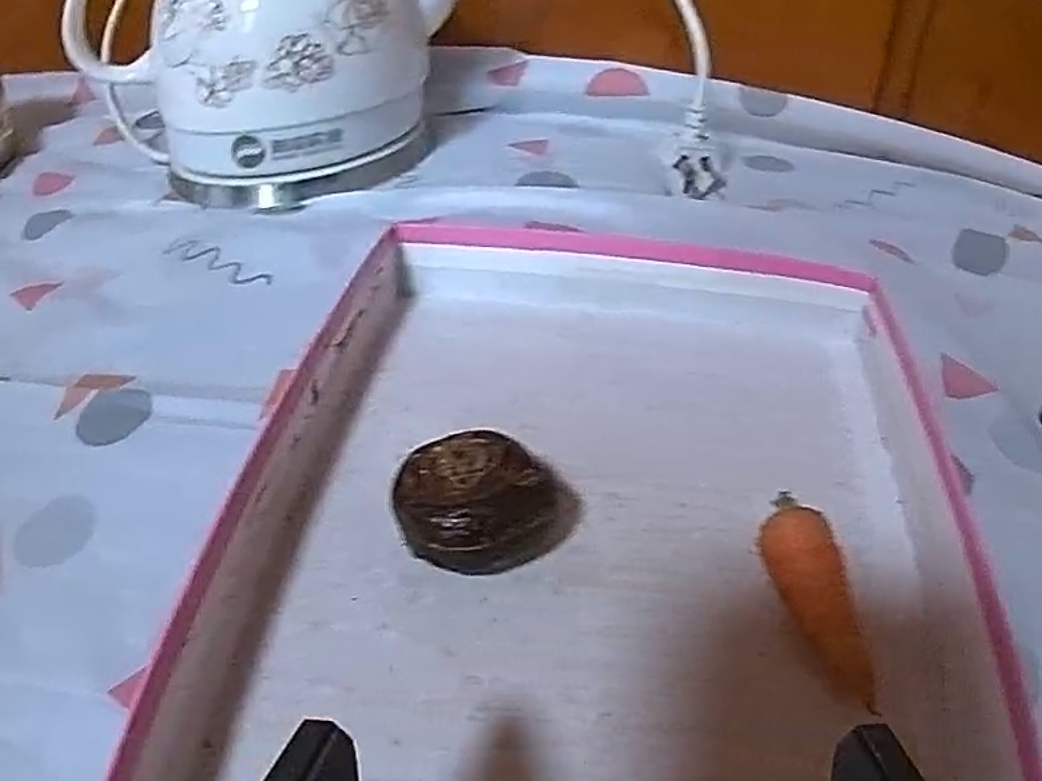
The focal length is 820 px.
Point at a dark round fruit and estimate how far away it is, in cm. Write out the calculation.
Position in the image: (482, 503)
Opposite edges: (403, 540), (550, 467)
Apparent size = √((550 - 403)² + (540 - 467)²) = 164 px
True size ≈ 4.3 cm
Distance = focal length · true size / apparent size = 820 · 4.3 / 164 = 21.5 cm
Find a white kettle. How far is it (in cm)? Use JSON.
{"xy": [298, 27], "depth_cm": 31.4}
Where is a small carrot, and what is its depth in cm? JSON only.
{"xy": [815, 584], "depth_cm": 20.3}
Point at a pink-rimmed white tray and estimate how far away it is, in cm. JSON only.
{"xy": [923, 438], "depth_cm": 23.5}
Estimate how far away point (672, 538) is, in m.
0.230
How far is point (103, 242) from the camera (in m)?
0.340
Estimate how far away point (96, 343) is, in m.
0.283
